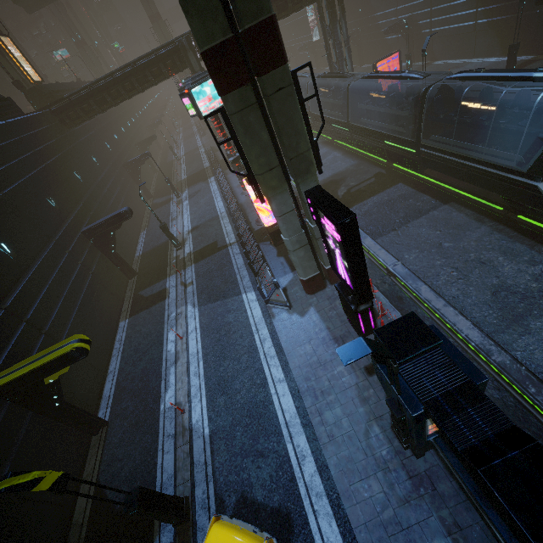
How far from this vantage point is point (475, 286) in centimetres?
1190

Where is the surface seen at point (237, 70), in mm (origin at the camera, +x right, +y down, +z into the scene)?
(-934, -5595, 7570)

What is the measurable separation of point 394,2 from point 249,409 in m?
48.6

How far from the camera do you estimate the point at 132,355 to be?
50.2 ft

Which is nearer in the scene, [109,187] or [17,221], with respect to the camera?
[17,221]

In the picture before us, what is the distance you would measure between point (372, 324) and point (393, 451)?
4.02 m

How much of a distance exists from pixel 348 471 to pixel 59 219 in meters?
20.9

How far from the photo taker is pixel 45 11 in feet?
213

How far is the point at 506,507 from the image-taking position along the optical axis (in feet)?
13.3

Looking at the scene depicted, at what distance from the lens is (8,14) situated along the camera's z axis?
209 ft

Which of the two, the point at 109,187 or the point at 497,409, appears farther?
the point at 109,187

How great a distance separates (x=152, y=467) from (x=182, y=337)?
5.89 meters

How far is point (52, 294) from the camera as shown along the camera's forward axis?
45.9ft

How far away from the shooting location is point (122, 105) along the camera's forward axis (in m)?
47.0

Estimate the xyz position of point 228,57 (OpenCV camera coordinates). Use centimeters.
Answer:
(-116, -580, 735)

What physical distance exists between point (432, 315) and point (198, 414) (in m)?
10.6

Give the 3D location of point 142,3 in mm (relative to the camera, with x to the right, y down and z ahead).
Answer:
(-22710, -47294, 47969)

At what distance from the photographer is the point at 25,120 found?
1883cm

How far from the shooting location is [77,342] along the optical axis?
372 inches

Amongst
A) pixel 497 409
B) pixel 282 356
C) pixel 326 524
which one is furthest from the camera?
pixel 282 356

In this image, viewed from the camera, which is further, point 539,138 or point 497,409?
point 539,138

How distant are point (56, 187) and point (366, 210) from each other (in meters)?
21.6

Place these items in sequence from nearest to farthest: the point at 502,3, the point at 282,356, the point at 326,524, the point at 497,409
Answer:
the point at 497,409 → the point at 326,524 → the point at 282,356 → the point at 502,3
